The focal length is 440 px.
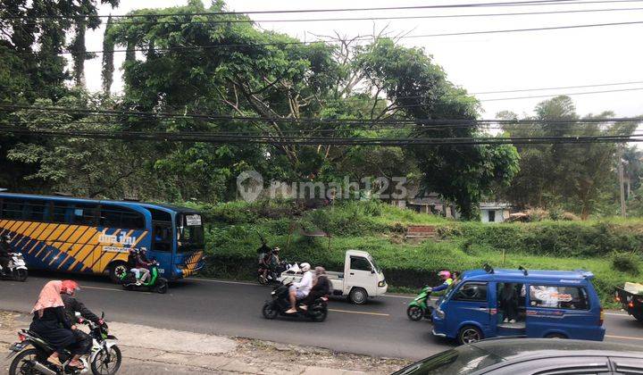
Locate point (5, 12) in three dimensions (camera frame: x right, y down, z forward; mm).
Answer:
(-12995, -7223, 18281)

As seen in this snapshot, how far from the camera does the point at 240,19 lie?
15289mm

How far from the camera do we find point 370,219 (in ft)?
86.5

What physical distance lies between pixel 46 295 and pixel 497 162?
14.9m

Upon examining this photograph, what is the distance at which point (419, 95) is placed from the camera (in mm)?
15969

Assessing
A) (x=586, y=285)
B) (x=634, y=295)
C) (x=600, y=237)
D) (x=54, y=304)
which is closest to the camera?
(x=54, y=304)

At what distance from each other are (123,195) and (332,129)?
14609mm

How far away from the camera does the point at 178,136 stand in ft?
48.2

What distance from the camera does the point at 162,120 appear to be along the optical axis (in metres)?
16.0

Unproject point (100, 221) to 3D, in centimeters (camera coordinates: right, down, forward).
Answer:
(-782, 122, 1570)

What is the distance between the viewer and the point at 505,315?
30.8ft

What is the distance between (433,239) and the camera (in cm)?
2492

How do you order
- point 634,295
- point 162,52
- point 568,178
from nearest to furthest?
point 634,295, point 162,52, point 568,178

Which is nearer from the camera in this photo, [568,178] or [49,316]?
[49,316]

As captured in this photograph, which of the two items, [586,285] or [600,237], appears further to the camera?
[600,237]

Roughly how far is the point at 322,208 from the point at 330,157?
2.27 meters

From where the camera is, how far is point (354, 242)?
76.5 ft

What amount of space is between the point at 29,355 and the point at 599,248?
2499cm

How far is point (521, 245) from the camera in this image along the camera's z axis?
2416cm

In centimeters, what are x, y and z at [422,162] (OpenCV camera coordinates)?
(411, -103, 1800)

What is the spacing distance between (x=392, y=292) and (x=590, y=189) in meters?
24.4

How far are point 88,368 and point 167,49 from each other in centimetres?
1066

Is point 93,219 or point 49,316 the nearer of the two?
point 49,316
